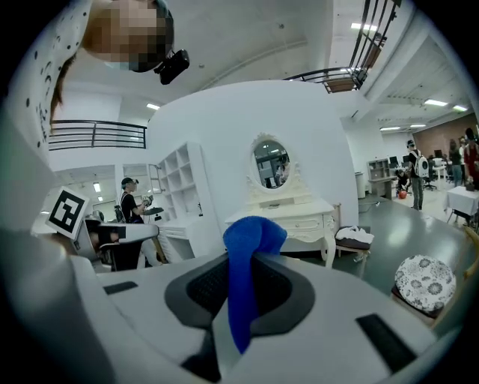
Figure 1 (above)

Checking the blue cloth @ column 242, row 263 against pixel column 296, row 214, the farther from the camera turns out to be pixel column 296, row 214.
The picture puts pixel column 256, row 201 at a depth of 124.5 cm.
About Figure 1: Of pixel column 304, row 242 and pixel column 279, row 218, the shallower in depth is pixel column 279, row 218.
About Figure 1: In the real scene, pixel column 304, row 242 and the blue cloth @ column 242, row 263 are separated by 145.3 cm, point to point.
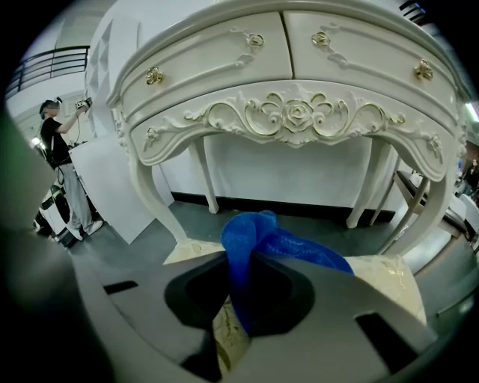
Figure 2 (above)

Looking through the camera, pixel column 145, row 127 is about 16.4 cm away.
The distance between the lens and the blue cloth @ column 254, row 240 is 9.9 cm.
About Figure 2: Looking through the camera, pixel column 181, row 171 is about 82.4 cm away.
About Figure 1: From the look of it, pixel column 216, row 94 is 139.6 cm from the camera.
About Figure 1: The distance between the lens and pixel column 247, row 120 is 125.1 cm.
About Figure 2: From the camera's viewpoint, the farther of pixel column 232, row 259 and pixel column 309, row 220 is pixel column 309, row 220.
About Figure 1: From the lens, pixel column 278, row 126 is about 111.4 cm away.
